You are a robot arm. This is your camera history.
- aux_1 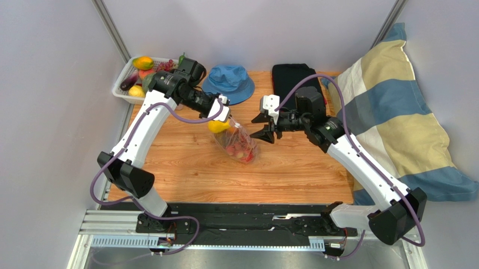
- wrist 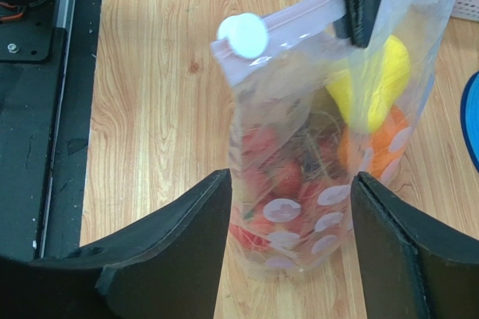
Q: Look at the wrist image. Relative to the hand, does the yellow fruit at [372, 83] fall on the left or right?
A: Right
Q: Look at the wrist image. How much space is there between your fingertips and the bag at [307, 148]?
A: Roughly 5.0 centimetres
